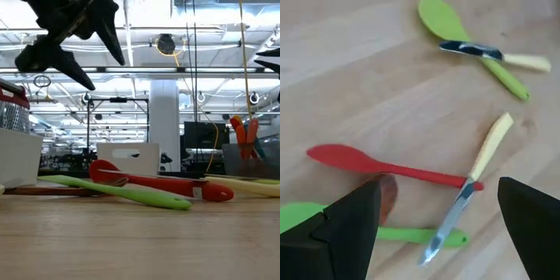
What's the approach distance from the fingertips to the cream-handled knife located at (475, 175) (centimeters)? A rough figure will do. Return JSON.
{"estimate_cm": 16}
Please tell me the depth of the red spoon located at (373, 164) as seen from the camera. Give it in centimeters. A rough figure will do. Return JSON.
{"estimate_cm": 24}
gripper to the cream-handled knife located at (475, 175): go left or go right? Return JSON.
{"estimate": "right"}
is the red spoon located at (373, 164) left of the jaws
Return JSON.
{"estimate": true}
